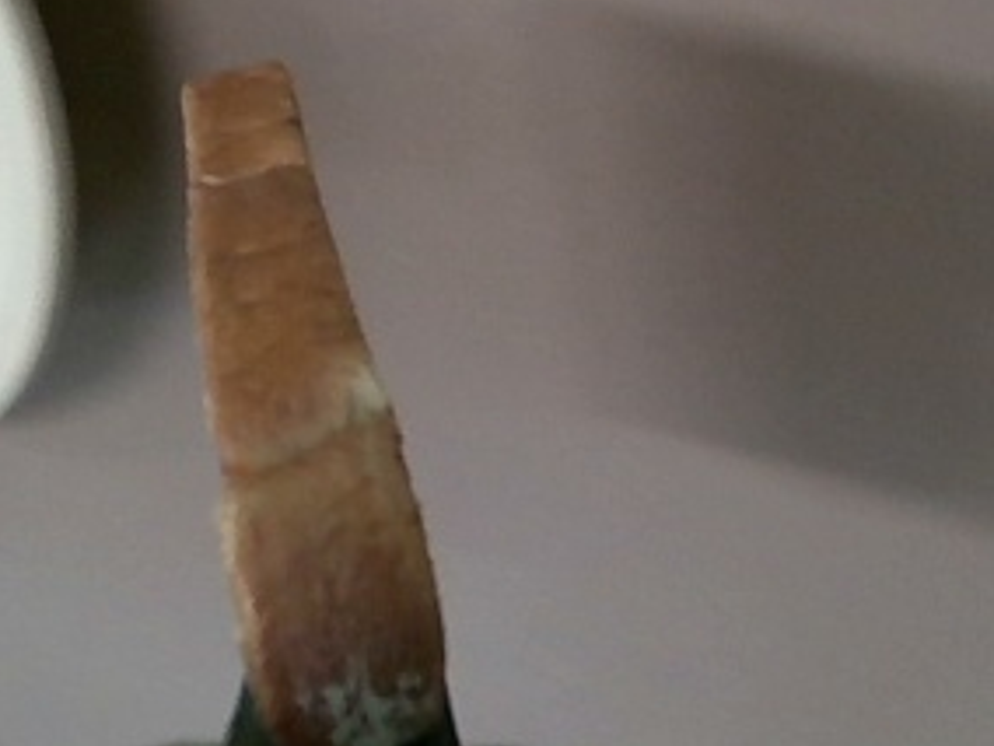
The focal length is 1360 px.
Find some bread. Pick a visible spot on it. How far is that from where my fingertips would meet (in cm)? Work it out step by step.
Where the fingertips would meet: pixel (364, 695), depth ≈ 16.4 cm
Bread: pixel (309, 446), depth ≈ 12.3 cm
Forward = object depth − fingertip depth = 12.3 − 16.4 = -4.1 cm
Right of the fingertips ≈ -0.2 cm
Down from the fingertips ≈ -3.8 cm
Distance = √(forward² + right² + down²) = √((-4.1)² + (-0.2)² + (-3.8)²) = 5.6 cm
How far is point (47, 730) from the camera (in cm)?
57.2
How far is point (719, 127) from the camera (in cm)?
32.4
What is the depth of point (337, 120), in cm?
37.0
